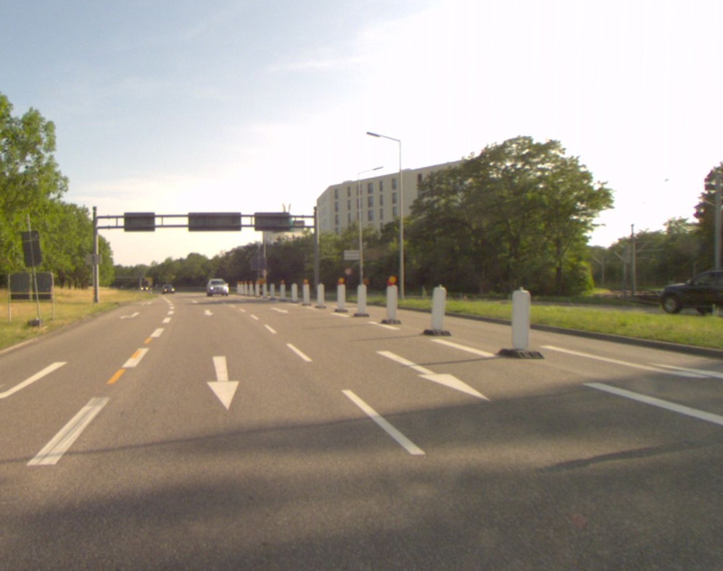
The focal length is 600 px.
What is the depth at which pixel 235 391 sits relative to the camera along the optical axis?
28.9 ft

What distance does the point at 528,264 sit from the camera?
160 ft

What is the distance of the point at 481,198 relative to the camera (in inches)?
1916

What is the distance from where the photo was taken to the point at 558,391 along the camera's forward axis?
357 inches

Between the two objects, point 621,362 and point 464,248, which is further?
point 464,248

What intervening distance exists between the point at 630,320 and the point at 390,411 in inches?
500

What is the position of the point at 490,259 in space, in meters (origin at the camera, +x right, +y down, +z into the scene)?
(9.98, -2.15, 54.55)

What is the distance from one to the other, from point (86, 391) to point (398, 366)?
5503 mm

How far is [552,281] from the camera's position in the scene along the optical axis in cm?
4978

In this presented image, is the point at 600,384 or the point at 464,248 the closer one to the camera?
the point at 600,384

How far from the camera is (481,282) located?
57.2 meters

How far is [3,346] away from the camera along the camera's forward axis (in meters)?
13.7

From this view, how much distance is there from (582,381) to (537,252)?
1782 inches

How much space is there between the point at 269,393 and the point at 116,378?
118 inches

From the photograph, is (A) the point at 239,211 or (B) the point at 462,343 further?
(A) the point at 239,211

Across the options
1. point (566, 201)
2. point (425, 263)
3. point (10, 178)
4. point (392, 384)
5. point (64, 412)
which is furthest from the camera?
point (425, 263)

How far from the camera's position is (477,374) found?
34.2 ft

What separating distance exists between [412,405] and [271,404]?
180 cm

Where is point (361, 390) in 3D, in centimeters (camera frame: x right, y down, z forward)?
(-10, 152, 899)

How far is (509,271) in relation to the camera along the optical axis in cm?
5566

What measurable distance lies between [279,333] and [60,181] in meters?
12.7

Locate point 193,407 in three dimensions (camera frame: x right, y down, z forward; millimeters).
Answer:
(-2258, 1621, 7688)

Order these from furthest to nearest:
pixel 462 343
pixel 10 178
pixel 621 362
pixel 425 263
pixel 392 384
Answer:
pixel 425 263 → pixel 10 178 → pixel 462 343 → pixel 621 362 → pixel 392 384
